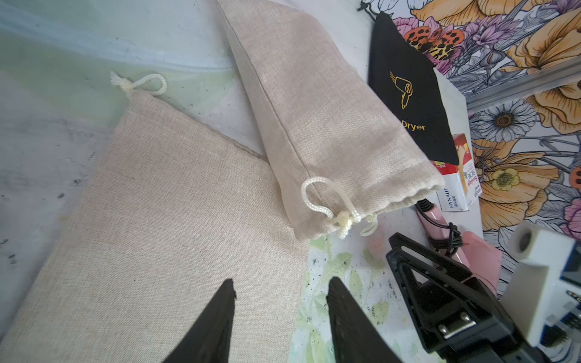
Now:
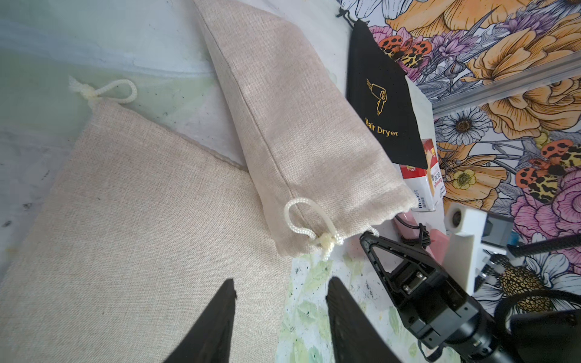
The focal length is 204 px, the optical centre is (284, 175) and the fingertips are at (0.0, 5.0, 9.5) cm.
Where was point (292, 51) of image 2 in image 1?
[308, 38]
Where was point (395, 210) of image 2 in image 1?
[417, 186]
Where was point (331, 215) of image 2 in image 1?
[349, 194]
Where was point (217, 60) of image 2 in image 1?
[237, 53]
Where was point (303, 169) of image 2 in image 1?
[320, 151]
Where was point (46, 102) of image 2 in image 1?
[91, 94]
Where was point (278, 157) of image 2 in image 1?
[295, 140]
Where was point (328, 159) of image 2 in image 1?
[345, 140]
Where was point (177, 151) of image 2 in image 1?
[200, 138]
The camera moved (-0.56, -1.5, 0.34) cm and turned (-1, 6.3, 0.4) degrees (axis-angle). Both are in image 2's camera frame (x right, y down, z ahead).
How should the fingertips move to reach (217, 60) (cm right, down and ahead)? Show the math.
Same point in image 1: (237, 53)
Lens distortion: small, but non-square pixels can throw off triangulation
Depth ≈ 18.8 cm
Right of the camera ≈ -6.2 cm
Down from the camera ≈ -10.0 cm
Offset = (right, down, depth) − fingertips = (-6.2, -10.0, 18.8) − (0.0, 5.0, 9.5) = (-6.2, -15.0, 9.3) cm
Between the fingers? no
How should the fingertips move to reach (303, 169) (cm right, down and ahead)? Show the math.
Same point in image 1: (320, 151)
Lens distortion: small
With the camera's turn undone = (320, 151) rotated by (1, -6.3, -0.4) degrees = (297, 148)
Disparity in y = 148 − 169 = -21 px
Pixels from centre = 148 − 175 = -27 px
Depth = (focal length × move down − pixels from centre × move ahead) / disparity = (204 × (-1.5) − (-27) × 0.34) / (-21) = (-306 − (-9.18)) / (-21) = -296.82 / (-21) = 14.1 cm
Right of the camera = (x − centre x) × depth / focal length = (303 − 284) × 14.1 / 204 = 1.3 cm
Down from the camera = (y − centre y) × depth / focal length = (169 − 175) × 14.1 / 204 = -0.4 cm
Offset = (right, down, depth) − fingertips = (1.3, -0.4, 14.1) − (0.0, 5.0, 9.5) = (1.3, -5.4, 4.6) cm
Between the fingers? no
